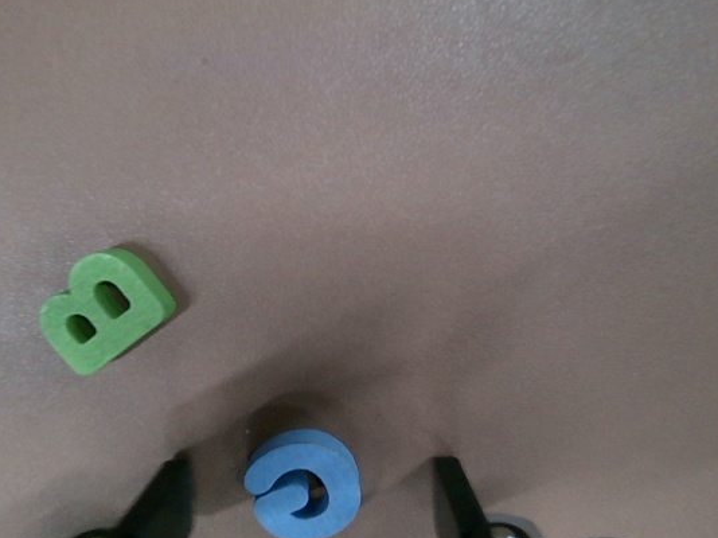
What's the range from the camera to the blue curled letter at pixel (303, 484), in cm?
14.6 centimetres
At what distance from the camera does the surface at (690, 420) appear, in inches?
5.8 inches
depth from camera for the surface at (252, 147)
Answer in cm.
13.3 centimetres
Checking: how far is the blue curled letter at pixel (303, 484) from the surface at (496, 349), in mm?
67 millimetres
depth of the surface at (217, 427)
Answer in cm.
14.8 centimetres
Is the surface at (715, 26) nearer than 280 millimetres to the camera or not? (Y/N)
Y
